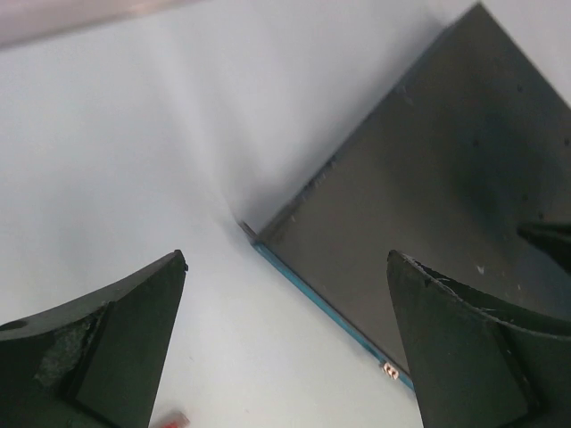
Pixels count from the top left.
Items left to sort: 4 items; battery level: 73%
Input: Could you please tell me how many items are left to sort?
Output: There are 4 items left to sort.
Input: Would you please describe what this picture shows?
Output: Two dark gripper fingers reach over a white surface, where a large dark flat object with a teal edge lies on the right and a small part of something reddish shows at the bottom.
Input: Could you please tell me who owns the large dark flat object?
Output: I can't tell from the photo who owns the large dark flat object.
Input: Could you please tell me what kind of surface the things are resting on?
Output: A plain white surface.
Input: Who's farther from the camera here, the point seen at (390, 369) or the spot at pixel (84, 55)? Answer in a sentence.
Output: Seen from the camera, of the point seen at (390, 369) and the spot at pixel (84, 55) the further one is the point seen at (390, 369).
